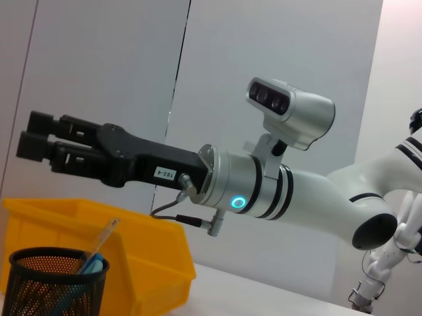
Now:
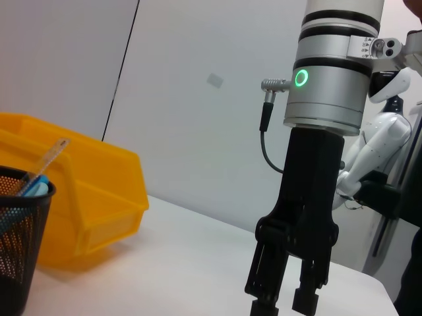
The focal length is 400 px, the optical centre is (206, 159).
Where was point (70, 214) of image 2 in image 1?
[124, 288]
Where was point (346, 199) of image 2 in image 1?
[407, 252]
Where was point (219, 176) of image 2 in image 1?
[265, 239]
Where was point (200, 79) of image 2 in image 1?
[236, 147]
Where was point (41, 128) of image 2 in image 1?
[95, 209]
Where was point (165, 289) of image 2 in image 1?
out of view
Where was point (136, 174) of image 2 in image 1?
[181, 245]
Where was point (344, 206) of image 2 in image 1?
[407, 260]
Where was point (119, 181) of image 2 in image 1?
[167, 252]
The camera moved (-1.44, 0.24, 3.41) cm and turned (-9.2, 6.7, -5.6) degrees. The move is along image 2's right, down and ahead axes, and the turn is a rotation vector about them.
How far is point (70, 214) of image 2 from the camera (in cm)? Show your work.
In image 1: (124, 288)
Lens distortion: small
Corrected for the turn = (124, 288) rotated by (9.2, -6.7, 5.6) degrees = (69, 212)
Disparity in y = 212 - 214 = -2 px, too small to triangulate
Estimated depth ~ 38.8 cm
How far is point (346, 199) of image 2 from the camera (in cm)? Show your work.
In image 1: (407, 252)
Lens distortion: small
Corrected for the turn = (407, 252) rotated by (9.2, -6.7, 5.6) degrees = (341, 199)
Disparity in x = 341 - 346 = -5 px, too small to triangulate
Estimated depth ~ 183.1 cm
